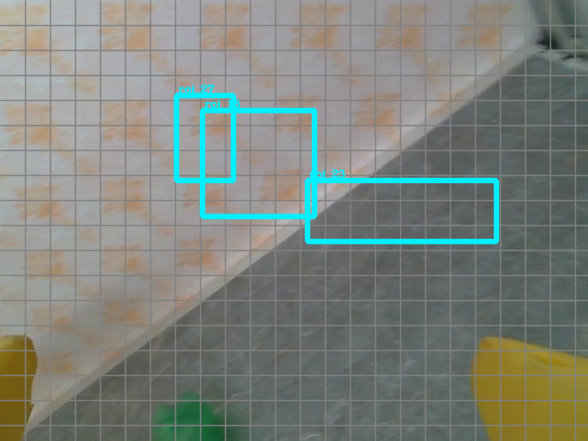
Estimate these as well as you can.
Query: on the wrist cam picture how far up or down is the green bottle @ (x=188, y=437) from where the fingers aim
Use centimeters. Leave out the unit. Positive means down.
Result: 27.6
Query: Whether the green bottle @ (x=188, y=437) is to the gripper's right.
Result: No
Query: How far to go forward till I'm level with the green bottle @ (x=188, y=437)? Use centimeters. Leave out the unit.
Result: 17.3
